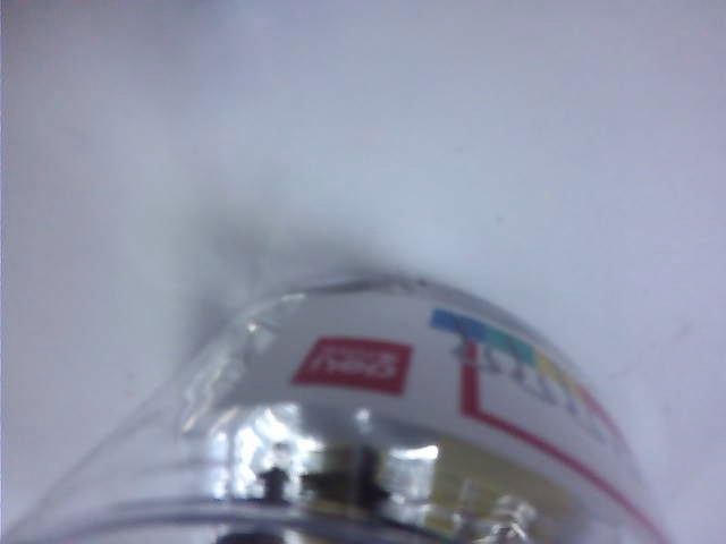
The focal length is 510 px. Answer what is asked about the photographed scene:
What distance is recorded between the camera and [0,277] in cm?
13.3
